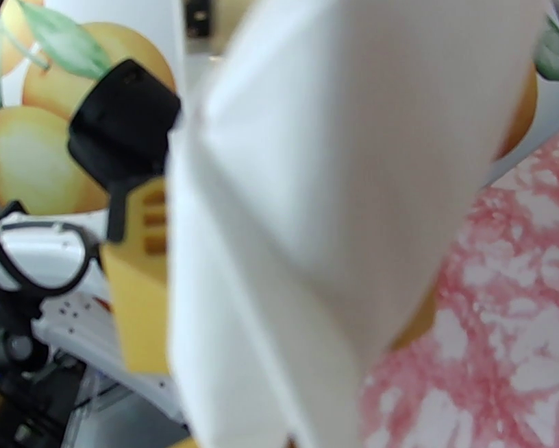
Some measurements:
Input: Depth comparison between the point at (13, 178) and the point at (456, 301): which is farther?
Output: The point at (13, 178).
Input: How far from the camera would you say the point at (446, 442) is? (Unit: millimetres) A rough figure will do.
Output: 400 mm.
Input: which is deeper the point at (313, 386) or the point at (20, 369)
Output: The point at (20, 369).
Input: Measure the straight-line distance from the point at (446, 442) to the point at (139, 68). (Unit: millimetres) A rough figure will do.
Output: 426 mm.
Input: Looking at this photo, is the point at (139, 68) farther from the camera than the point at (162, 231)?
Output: Yes.
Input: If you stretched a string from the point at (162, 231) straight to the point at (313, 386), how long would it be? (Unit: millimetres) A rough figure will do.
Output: 70 mm.
